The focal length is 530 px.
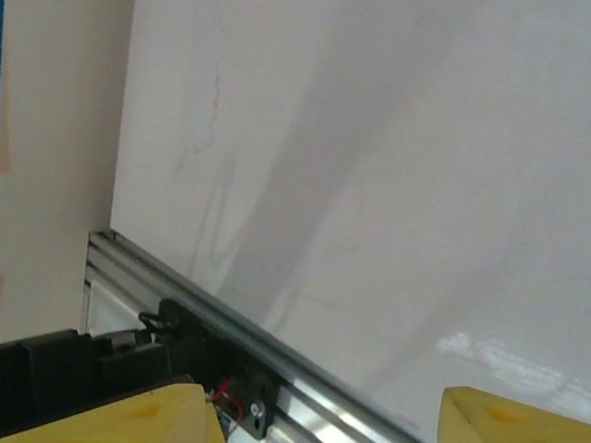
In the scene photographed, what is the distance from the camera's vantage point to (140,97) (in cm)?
64.9

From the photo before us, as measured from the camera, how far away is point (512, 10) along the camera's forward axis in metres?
0.32

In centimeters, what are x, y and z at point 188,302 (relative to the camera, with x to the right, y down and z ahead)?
(-11.6, 8.8, 58.0)

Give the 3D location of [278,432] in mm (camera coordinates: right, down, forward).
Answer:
(-15, 194, 485)

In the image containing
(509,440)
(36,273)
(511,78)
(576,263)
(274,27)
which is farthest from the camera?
(36,273)

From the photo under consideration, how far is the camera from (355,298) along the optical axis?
0.41 meters

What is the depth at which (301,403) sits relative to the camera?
1.516ft

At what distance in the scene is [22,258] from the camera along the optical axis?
0.70 metres

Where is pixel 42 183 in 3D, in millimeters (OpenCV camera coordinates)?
(-327, -50, 693)

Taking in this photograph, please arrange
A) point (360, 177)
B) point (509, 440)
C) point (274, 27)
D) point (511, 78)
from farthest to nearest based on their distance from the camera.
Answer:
point (274, 27), point (360, 177), point (511, 78), point (509, 440)

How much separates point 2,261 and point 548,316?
651mm

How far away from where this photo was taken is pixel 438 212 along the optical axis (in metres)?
0.36

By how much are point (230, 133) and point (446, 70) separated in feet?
0.78

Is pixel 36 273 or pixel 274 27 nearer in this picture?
pixel 274 27

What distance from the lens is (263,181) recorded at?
1.603 feet

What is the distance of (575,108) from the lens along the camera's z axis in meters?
0.29

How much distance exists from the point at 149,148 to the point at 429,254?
15.60 inches

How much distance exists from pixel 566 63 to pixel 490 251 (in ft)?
0.39

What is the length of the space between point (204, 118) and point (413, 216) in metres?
0.27

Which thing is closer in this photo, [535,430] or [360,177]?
[535,430]

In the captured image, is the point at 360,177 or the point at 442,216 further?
the point at 360,177

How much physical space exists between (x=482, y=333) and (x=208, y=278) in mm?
305

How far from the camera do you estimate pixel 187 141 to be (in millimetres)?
578
